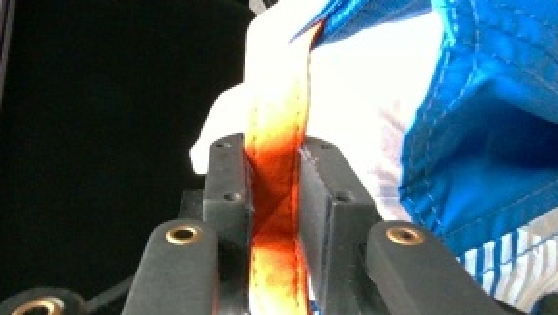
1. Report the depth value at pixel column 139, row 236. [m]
About 1.245 metres from the camera.
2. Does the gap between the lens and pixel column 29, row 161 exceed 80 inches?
nope
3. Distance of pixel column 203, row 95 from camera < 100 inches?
yep
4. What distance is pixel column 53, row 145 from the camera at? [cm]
110.9 centimetres, roughly.
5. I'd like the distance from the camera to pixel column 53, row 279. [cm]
Depth: 109.3 centimetres.
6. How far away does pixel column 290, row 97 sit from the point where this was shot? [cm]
Depth: 11.5 centimetres.
